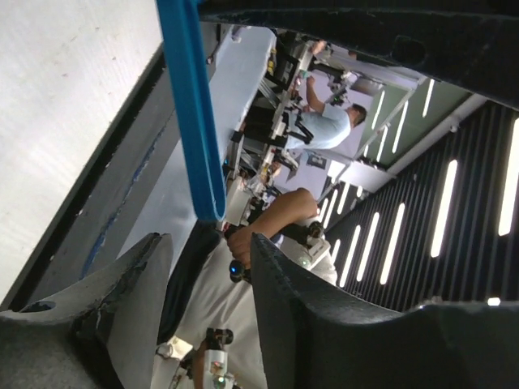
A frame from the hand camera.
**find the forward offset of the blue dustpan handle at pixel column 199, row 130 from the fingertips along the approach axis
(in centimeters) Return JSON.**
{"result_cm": 1.3}

